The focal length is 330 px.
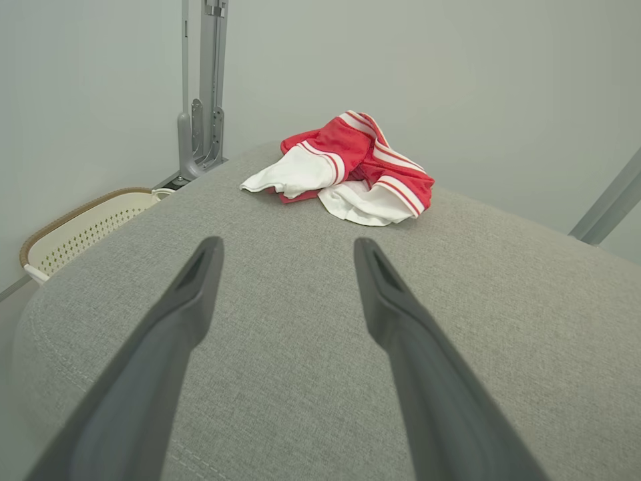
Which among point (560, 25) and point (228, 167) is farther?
point (560, 25)

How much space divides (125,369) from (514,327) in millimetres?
323

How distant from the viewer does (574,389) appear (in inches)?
10.67

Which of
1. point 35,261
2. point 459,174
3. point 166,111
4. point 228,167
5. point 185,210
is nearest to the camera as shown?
point 185,210

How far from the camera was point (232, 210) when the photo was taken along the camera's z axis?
343mm

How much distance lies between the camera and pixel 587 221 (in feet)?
2.412

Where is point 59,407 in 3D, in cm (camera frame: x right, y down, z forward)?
(-16.8, 10.9, 18.8)

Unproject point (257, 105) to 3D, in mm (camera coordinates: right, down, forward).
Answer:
(-163, -353, 823)

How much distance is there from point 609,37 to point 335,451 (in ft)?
2.525

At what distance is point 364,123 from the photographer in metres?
0.424

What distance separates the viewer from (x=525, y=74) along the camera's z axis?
2.084 feet

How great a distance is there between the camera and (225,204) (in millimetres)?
349

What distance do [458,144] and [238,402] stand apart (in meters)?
0.704

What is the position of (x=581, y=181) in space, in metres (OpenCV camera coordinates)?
(0.522, -0.119, 0.700)

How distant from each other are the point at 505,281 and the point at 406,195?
129 millimetres

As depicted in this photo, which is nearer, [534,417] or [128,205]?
[534,417]

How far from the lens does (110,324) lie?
220 mm

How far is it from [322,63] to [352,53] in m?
0.070

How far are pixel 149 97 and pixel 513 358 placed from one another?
28.50 inches

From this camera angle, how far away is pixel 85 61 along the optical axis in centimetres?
45.7

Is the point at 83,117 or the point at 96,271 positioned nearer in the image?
the point at 96,271

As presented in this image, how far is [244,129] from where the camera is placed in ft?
2.851

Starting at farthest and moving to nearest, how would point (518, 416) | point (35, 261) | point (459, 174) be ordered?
point (459, 174) > point (35, 261) > point (518, 416)
